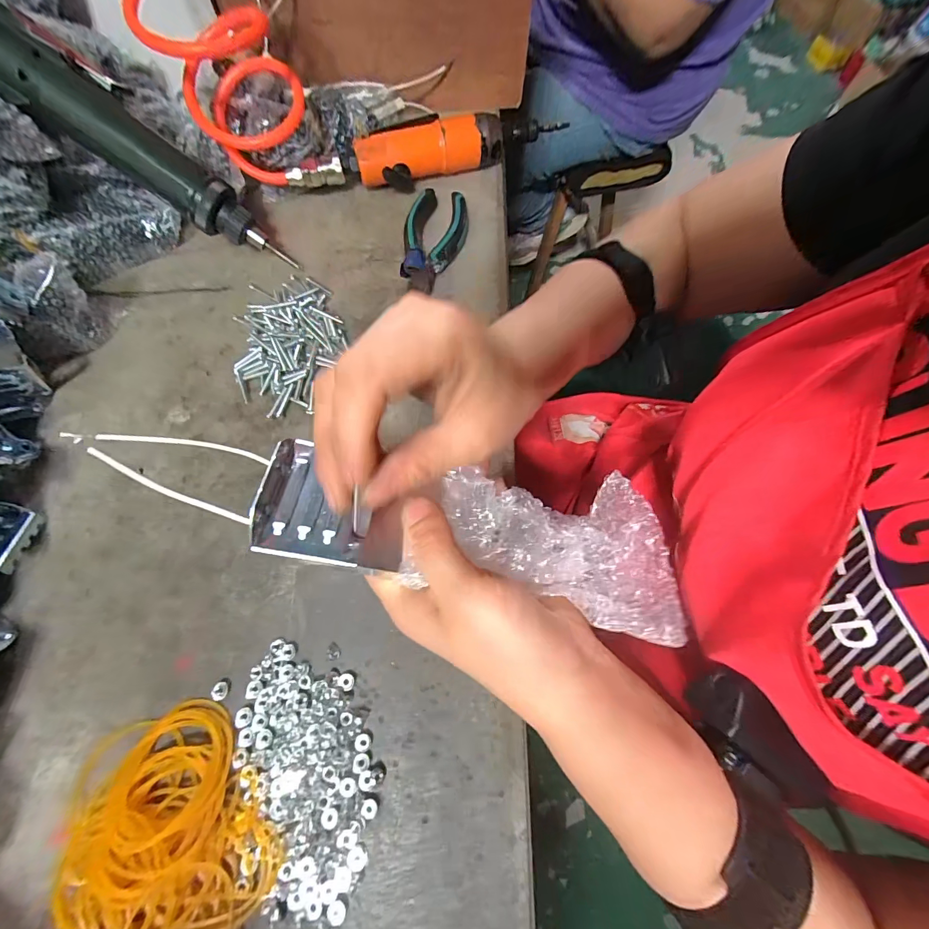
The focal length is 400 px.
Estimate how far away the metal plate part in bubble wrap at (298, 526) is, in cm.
19.4
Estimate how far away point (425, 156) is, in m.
0.353
